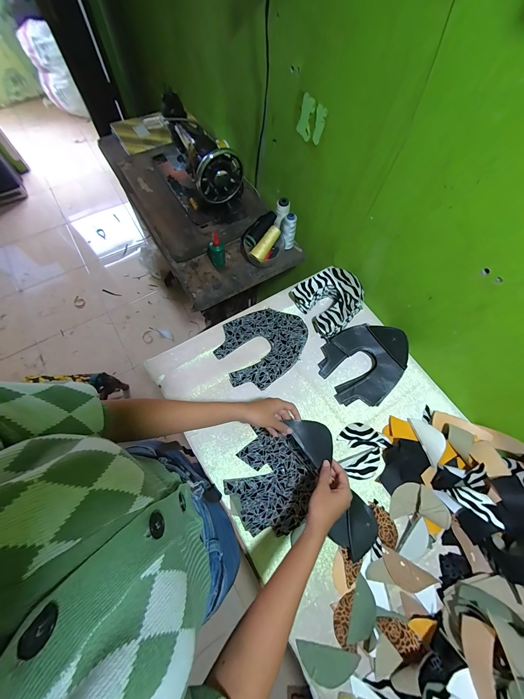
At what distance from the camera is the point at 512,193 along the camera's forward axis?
0.392 m

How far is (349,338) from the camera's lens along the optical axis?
69.4 centimetres

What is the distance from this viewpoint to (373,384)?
660 mm

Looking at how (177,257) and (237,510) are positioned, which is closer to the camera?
(237,510)

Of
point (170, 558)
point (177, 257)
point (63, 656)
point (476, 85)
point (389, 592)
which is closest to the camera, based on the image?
point (63, 656)

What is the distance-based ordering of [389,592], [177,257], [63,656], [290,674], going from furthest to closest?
[290,674] > [177,257] > [389,592] > [63,656]

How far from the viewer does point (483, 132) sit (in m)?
0.379

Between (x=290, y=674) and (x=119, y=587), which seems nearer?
(x=119, y=587)

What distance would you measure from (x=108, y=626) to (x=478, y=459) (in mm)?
694

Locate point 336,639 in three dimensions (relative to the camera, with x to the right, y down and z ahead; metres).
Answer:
(0.136, 0.532, 0.489)

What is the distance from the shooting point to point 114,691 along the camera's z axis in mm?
152

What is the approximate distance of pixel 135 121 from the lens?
956 millimetres

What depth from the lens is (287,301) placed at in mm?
760

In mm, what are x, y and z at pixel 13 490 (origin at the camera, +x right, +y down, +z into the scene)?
(-164, 93, 172)

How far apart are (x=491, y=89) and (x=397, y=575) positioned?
808 millimetres

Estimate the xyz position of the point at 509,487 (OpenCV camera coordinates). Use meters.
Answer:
(0.491, 0.273, 0.532)

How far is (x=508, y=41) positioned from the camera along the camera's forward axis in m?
0.319

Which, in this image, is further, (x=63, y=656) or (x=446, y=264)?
(x=446, y=264)

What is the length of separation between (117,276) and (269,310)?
4.353 ft

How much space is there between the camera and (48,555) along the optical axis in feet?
0.582

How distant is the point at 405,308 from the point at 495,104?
15.13 inches

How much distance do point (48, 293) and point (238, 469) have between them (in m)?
1.627

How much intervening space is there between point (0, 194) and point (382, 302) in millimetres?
2351
